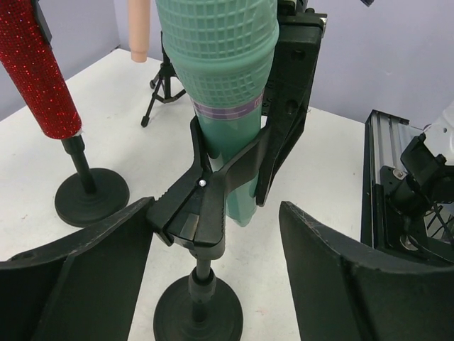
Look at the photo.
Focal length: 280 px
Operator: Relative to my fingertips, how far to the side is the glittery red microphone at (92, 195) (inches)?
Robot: Approximately 8.0in left.
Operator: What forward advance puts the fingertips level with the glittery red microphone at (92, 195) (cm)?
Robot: About 16.2cm along the axis.
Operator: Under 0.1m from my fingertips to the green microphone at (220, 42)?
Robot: yes
